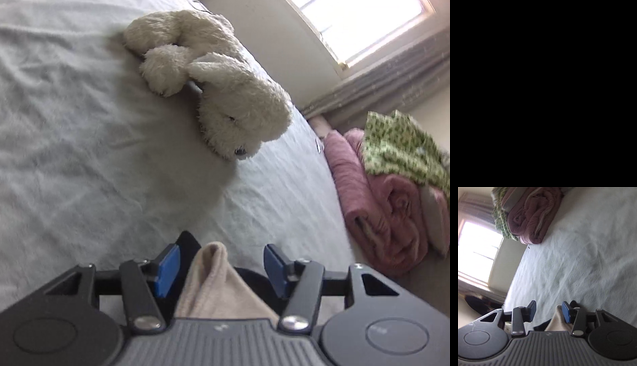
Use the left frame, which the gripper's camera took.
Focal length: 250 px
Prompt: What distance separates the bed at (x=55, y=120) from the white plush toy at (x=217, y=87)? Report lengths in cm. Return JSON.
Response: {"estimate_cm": 19.2}

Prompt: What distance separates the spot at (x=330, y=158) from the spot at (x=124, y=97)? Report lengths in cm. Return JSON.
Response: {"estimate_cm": 102.9}

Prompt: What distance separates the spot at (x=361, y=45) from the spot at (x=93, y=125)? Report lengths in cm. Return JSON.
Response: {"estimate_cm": 253.4}

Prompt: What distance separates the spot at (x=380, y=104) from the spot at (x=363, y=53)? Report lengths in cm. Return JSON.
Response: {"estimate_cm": 50.8}

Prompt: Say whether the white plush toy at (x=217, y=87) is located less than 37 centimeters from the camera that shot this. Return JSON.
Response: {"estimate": true}

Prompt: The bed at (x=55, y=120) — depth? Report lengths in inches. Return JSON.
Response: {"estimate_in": 6.2}

